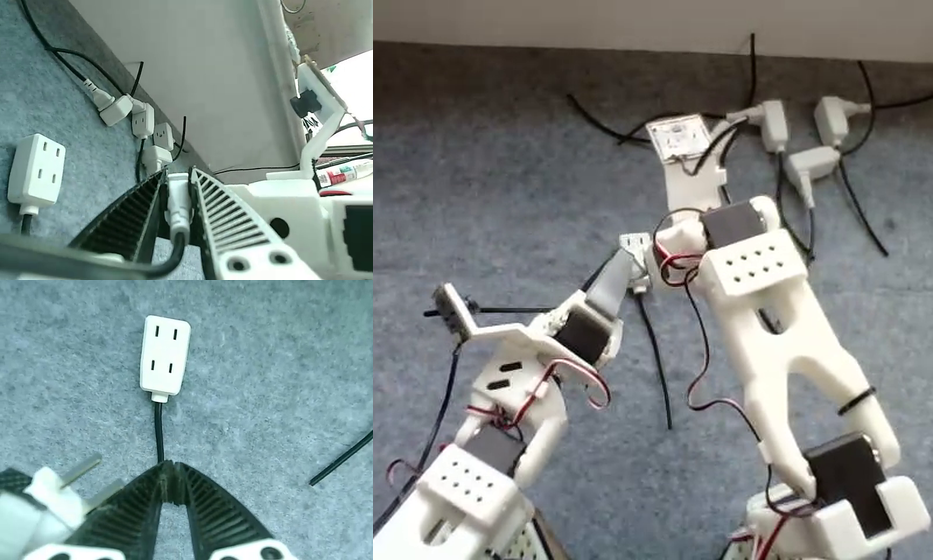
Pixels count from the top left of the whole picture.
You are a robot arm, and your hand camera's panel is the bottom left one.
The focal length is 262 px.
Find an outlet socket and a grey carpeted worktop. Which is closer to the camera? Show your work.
Outlet socket: pixel (166, 355), depth ≈ 17.7 cm
Grey carpeted worktop: pixel (280, 385), depth ≈ 19.8 cm
Comparison: 17.7 < 19.8
Closer: outlet socket
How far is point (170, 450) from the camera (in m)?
0.205
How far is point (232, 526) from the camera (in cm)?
8.7
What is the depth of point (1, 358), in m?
0.201
